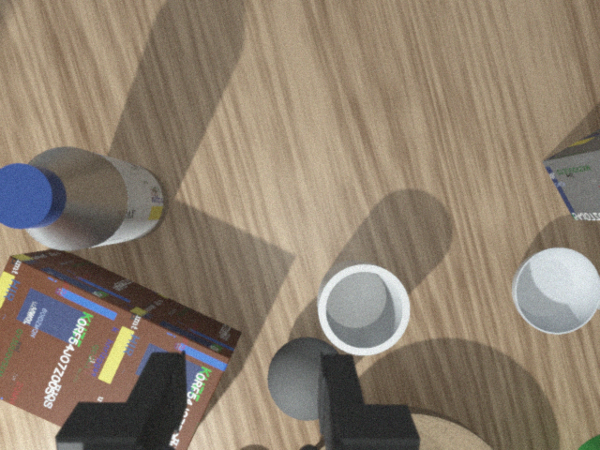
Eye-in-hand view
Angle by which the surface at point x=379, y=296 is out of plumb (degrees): 90 degrees
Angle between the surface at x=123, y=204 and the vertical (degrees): 0 degrees
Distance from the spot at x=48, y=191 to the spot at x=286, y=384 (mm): 186 mm
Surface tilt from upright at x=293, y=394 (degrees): 70 degrees
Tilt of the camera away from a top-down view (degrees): 2 degrees
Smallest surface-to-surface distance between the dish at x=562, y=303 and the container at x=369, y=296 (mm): 83 mm
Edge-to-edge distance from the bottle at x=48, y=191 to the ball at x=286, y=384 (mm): 127 mm
